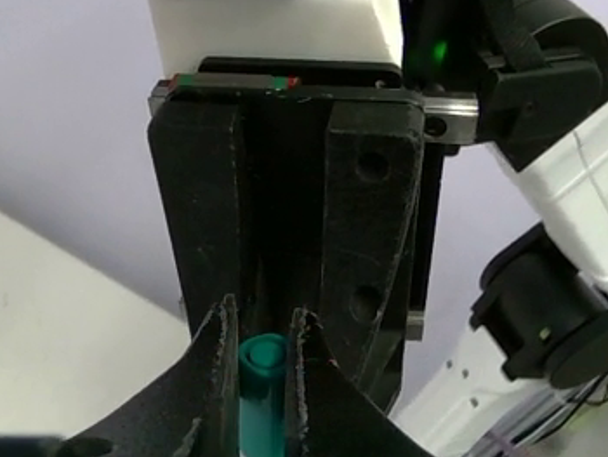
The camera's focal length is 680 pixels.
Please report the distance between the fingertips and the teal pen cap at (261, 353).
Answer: The teal pen cap at (261, 353) is 30 mm away.
